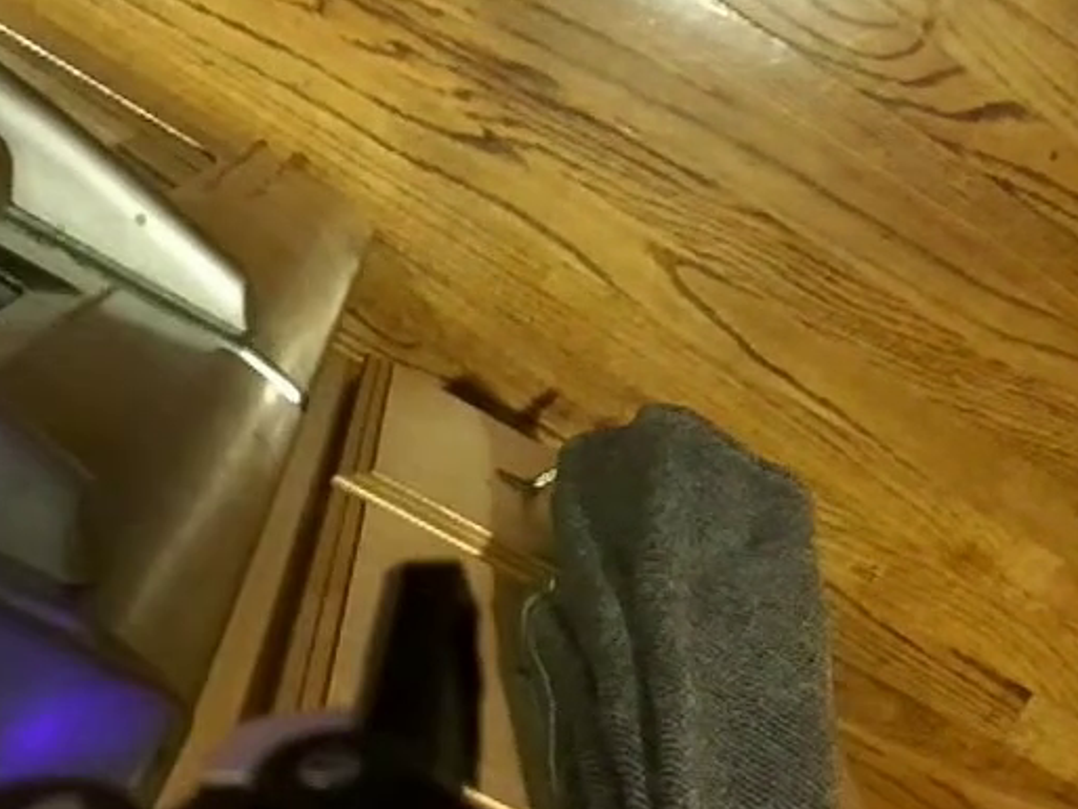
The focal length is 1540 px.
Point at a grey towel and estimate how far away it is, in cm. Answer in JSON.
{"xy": [698, 662], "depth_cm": 61.4}
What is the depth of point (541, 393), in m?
1.253
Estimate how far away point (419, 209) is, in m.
1.196
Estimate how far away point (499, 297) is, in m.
1.223
